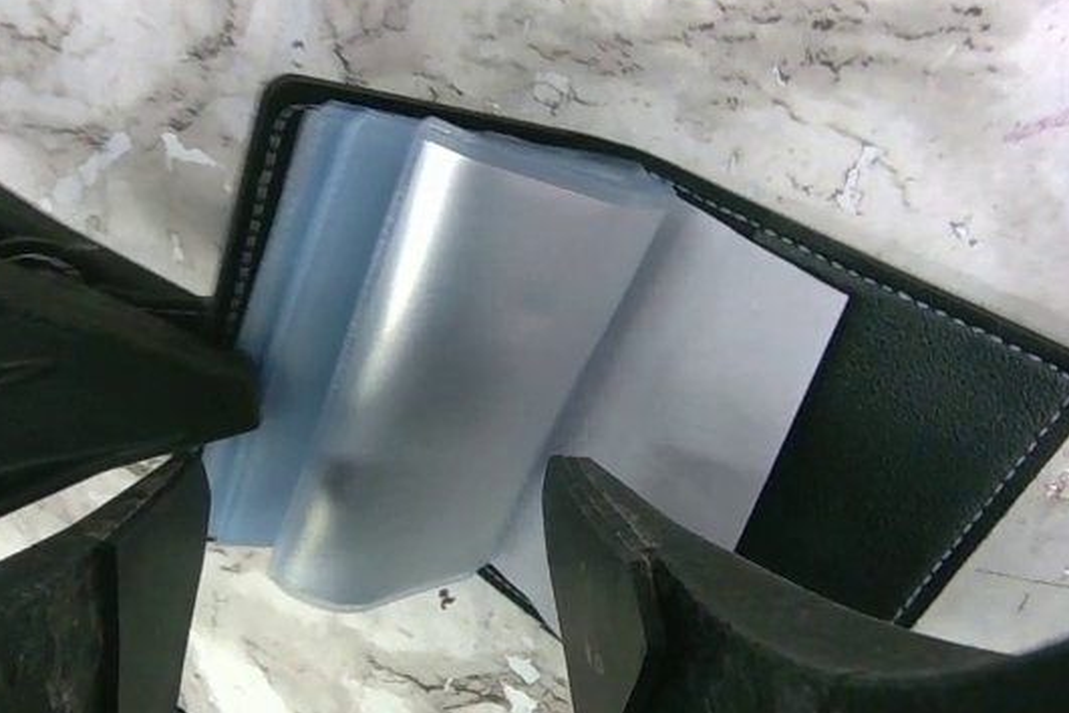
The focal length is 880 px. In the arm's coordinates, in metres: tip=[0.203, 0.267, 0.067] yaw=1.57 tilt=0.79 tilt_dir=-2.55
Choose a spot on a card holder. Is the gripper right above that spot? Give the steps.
Card holder: at (947, 399)
Going straight down, the gripper lands at: (395, 462)
Offset right in the image ≈ 0.085 m
Offset up in the image ≈ 0.011 m
Image right, in the arm's axes = (cos(yaw), sin(yaw)) = (cos(1.57), sin(1.57)) = (0.001, 1.000)
Image up, in the arm's axes = (-sin(yaw), cos(yaw)) = (-1.000, 0.001)
Move = offset right × image right + offset up × image up = 0.085 × (0.001, 1.000) + 0.011 × (-1.000, 0.001) = (-0.011, 0.085) m
Target = tip + move = (0.203, 0.267) + (-0.011, 0.085) = (0.192, 0.352) m
Length of the move = √((-0.011)² + 0.085²) = 0.086 m
Lined up (within 0.02 m)? 0.086 ≥ 0.02, so no
